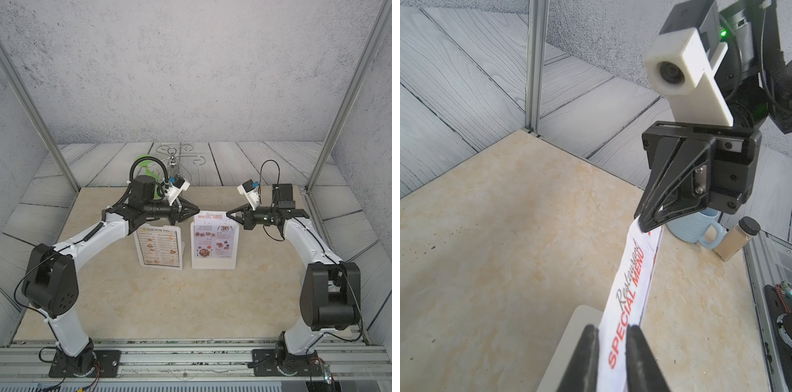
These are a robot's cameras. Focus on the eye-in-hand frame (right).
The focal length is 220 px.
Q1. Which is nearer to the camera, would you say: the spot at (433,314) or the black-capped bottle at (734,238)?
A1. spot at (433,314)

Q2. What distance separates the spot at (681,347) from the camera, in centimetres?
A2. 33.8

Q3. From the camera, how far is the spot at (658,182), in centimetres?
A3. 17.1

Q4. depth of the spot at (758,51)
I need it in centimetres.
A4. 19.0

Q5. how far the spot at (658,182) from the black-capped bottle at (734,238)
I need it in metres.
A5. 0.410

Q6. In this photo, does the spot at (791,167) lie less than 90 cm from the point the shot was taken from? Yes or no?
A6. Yes.

